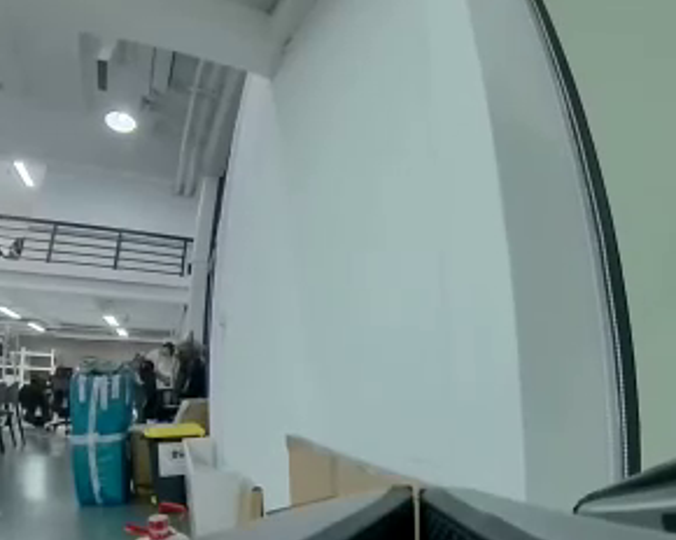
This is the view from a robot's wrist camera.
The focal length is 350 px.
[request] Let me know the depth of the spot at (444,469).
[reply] Close to 1.1 feet.
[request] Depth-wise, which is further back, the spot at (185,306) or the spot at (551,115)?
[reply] Farther: the spot at (185,306)
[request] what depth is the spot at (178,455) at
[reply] Approximately 6.7 feet.
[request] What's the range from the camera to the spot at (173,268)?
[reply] The spot at (173,268) sits about 21.9 feet away.
